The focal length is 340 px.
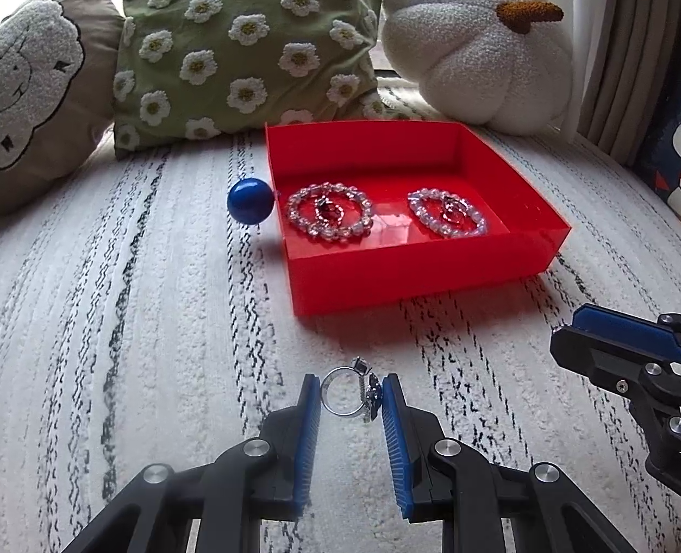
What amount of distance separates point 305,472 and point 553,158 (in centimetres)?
52.9

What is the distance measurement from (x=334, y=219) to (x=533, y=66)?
38.7cm

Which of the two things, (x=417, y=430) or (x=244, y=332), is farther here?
(x=244, y=332)

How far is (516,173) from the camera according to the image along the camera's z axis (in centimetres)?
24.5

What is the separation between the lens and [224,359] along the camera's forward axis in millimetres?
180

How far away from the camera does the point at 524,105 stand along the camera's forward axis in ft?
1.25

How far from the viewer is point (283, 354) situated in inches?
7.26

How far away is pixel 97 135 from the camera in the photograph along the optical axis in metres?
0.35

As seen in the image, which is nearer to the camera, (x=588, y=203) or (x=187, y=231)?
(x=187, y=231)

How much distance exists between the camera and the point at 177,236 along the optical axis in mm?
252

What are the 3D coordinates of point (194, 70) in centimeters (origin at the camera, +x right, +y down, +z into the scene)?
(-16.8, -24.3, 30.8)

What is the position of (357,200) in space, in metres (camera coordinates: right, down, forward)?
(0.014, -0.064, 0.277)

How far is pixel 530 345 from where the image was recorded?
19.2cm

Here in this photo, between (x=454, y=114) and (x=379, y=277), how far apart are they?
38.2 cm

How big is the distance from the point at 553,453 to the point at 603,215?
0.33 m

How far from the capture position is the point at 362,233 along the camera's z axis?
0.819 ft

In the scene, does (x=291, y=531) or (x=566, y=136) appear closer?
(x=291, y=531)

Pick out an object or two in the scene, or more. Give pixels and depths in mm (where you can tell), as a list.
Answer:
- blue ball (250, 200): 216 mm
- mat (129, 321): 194 mm
- red tray (401, 272): 186 mm
- white pumpkin cushion (477, 44): 346 mm
- blue stone (371, 391): 116 mm
- sheep pillow (20, 98)
